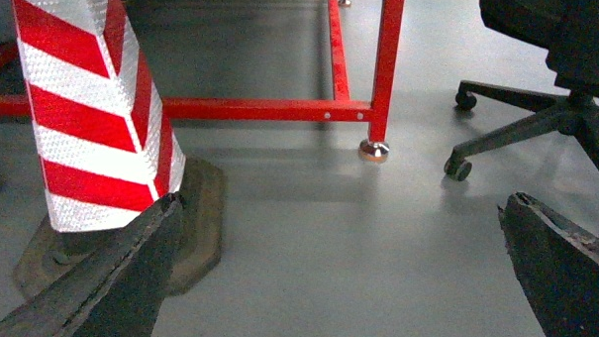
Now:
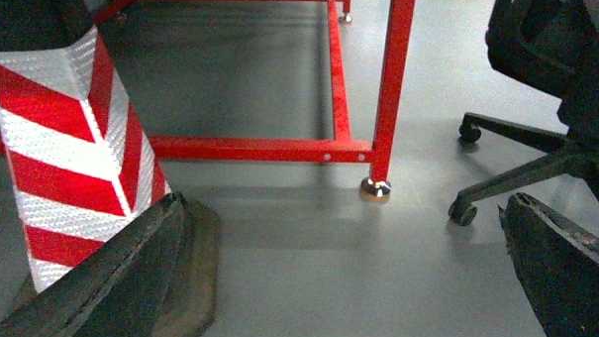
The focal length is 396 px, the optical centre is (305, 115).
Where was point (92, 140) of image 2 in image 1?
[107, 75]
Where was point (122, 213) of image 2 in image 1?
[133, 150]
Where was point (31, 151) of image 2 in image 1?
[50, 85]
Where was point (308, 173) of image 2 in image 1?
[309, 137]
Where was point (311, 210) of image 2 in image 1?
[312, 168]
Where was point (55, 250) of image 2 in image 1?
[72, 186]
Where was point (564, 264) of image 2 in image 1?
on the gripper
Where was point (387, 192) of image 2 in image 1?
[385, 152]
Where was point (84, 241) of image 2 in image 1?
[100, 177]
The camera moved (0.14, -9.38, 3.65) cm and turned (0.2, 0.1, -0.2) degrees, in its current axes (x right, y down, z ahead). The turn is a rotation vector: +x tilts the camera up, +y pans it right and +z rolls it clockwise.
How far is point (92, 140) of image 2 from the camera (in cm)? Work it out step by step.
In image 1: (107, 75)
Lens distortion: small
Without the rotation = (107, 75) rotated by (-0.2, -0.1, 0.2) degrees = (106, 76)
Shift in y = 76 − 140 = -64 px
Pixels from centre = 76 − 115 = -39 px
Depth = (focal length × move down − pixels from centre × move ahead) / shift = (396 × (-9.38) − (-39) × 3.65) / (-64) = (-3714.48 − (-142.35)) / (-64) = -3572.13 / (-64) = 55.8 cm
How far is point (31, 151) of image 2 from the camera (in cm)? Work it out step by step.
In image 1: (50, 85)
Lens distortion: small
Without the rotation = (50, 85) rotated by (-0.2, -0.1, 0.2) degrees = (49, 85)
Shift in y = 85 − 151 = -66 px
Pixels from centre = 85 − 115 = -30 px
Depth = (focal length × move down − pixels from centre × move ahead) / shift = (396 × (-9.38) − (-30) × 3.65) / (-66) = (-3714.48 − (-109.5)) / (-66) = -3604.98 / (-66) = 54.6 cm
